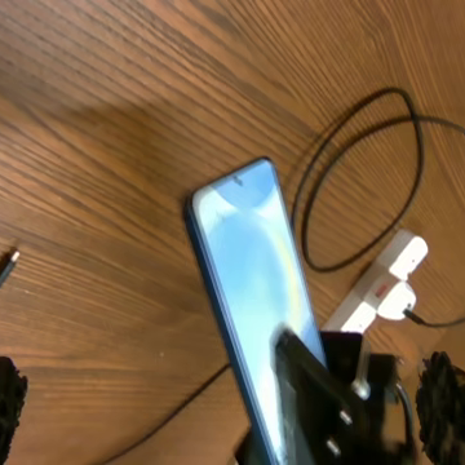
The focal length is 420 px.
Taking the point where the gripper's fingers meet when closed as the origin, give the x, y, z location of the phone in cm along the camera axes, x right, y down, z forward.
(0.5, -4.5, 9.6)
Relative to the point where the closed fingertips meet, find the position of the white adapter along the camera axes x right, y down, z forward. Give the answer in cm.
(18.5, 4.1, 40.0)
